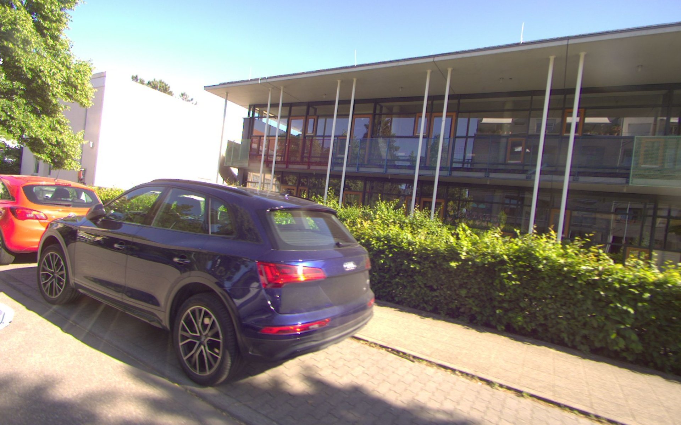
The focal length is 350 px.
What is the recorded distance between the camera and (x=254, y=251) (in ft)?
9.11

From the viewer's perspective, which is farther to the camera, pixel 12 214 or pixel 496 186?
pixel 496 186

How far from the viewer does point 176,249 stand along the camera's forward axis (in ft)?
10.2

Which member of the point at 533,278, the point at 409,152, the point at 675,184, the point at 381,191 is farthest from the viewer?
the point at 381,191

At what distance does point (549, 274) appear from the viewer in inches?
196

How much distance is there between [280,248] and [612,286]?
4.49 meters

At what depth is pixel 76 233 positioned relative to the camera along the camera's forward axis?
4053 millimetres

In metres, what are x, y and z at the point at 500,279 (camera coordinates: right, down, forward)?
(2.39, 0.84, 5.27)

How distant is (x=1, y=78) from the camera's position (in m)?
9.57

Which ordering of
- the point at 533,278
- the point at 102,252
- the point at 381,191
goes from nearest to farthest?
the point at 102,252, the point at 533,278, the point at 381,191

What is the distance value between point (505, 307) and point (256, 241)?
13.5ft

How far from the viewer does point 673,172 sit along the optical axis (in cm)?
951

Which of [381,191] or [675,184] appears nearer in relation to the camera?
[675,184]

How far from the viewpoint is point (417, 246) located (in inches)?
240

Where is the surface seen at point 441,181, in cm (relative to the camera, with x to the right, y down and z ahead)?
(412, -161, 1457)

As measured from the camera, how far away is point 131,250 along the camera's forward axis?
3393 millimetres

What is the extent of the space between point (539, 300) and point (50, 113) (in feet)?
45.2

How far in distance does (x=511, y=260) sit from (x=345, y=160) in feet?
31.9

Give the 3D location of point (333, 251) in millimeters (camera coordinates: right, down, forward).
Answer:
(-74, 251, 3117)

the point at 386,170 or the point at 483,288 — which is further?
the point at 386,170

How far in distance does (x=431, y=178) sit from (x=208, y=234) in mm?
11991

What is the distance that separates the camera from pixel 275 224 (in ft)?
9.85

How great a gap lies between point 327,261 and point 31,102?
1256 centimetres
